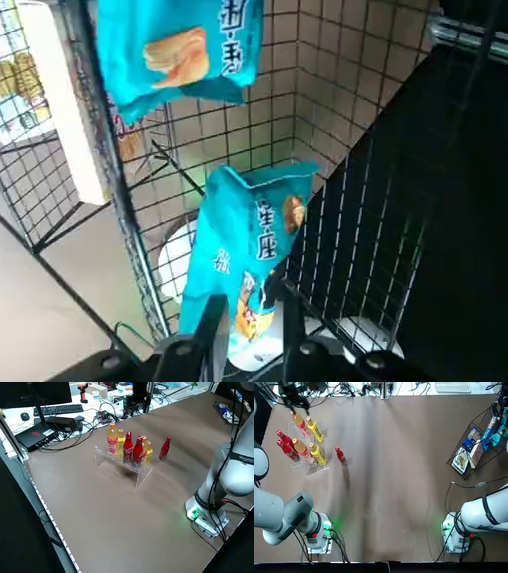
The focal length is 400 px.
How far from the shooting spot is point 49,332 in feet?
2.114

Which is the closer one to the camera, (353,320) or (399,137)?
(353,320)

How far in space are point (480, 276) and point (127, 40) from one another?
71.6cm

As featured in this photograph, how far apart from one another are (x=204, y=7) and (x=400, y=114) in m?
0.785

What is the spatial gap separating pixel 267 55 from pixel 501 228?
483 mm

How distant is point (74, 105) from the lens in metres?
0.287

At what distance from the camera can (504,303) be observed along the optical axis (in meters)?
0.628

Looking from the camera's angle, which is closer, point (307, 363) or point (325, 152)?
point (307, 363)

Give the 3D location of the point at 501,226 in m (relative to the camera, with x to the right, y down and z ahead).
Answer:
(0.418, 0.060, 0.646)

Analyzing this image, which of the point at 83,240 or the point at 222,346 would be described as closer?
the point at 222,346

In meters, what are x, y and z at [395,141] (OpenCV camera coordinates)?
(0.294, -0.102, 0.808)

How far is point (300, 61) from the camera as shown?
64.8cm

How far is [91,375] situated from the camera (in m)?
0.102

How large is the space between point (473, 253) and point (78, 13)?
721 millimetres

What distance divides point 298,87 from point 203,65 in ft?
1.892

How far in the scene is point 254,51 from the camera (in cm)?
13.7

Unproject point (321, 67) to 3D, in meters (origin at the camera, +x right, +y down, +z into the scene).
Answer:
(0.117, -0.214, 0.679)

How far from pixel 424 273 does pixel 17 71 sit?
2.275 feet

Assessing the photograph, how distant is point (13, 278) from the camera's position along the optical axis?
0.563m

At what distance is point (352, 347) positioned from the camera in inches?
18.05

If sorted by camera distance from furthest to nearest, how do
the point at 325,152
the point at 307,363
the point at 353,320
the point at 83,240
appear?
the point at 325,152
the point at 83,240
the point at 353,320
the point at 307,363

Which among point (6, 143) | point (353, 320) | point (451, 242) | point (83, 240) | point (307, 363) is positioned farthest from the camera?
point (451, 242)

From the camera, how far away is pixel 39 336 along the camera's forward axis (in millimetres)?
639
